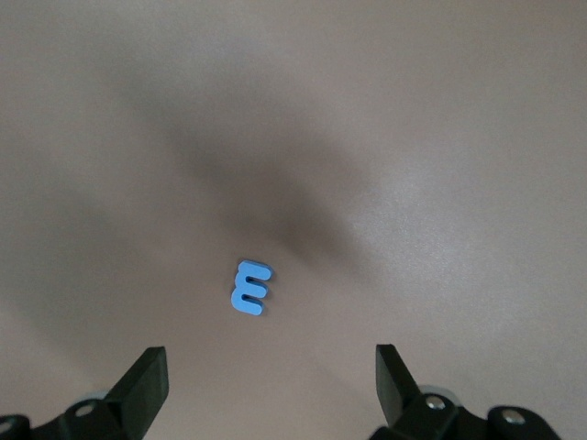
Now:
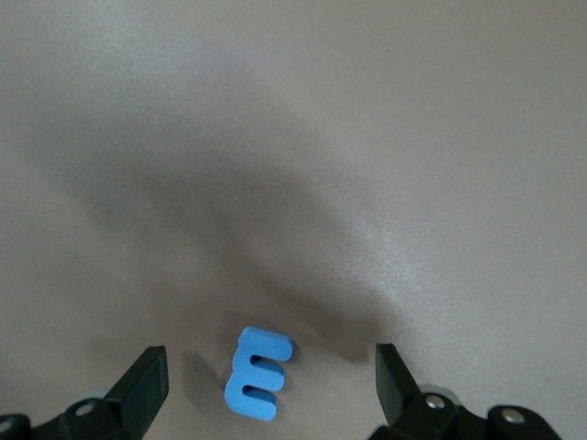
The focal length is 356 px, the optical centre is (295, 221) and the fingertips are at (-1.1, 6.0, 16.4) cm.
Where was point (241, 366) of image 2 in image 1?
[241, 283]
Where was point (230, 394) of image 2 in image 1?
[234, 299]
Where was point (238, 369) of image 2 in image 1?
[238, 285]
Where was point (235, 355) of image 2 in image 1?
[236, 276]
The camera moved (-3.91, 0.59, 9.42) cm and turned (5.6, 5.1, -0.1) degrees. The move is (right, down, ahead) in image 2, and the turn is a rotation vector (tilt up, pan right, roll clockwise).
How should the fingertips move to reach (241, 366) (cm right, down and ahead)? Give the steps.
Same point in image 1: (241, 283)
Lens distortion: small
With the camera's turn undone = (241, 283) rotated by (-5.6, -5.1, 0.1) degrees = (206, 321)
Parallax in y = 321 - 366 = -45 px
Pixels from centre = 321 - 221 = 100 px
Depth = (focal length · move down - pixels from centre · move ahead) / parallax = (356 · 0.59 - 100 · 9.42) / (-45) = (210.04 - 942) / (-45) = -731.96 / (-45) = 16.3 cm
Right of the camera = (x - centre x) · depth / focal length = (241 - 295) · 16.3 / 356 = -2.5 cm
Down from the camera = (y - centre y) · depth / focal length = (366 - 221) · 16.3 / 356 = 6.6 cm
Offset = (right, down, depth) - fingertips = (-2.5, 6.6, 16.3) - (-1.1, 6.0, 16.4) = (-1.4, 0.6, -0.1) cm
Between the fingers? yes
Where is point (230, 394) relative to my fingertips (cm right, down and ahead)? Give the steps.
Same point in image 1: (234, 299)
Lens distortion: small
With the camera's turn undone = (234, 299) rotated by (-5.6, -5.1, 0.1) degrees = (198, 338)
Parallax in y = 338 - 394 = -56 px
Pixels from centre = 338 - 221 = 117 px
Depth = (focal length · move down - pixels from centre · move ahead) / parallax = (356 · 0.59 - 117 · 9.42) / (-56) = (210.04 - 1102.14) / (-56) = -892.1 / (-56) = 15.9 cm
Right of the camera = (x - centre x) · depth / focal length = (230 - 295) · 15.9 / 356 = -2.9 cm
Down from the camera = (y - centre y) · depth / focal length = (394 - 221) · 15.9 / 356 = 7.7 cm
Offset = (right, down, depth) - fingertips = (-2.9, 7.7, 15.9) - (-1.1, 6.0, 16.4) = (-1.8, 1.7, -0.5) cm
Between the fingers? maybe
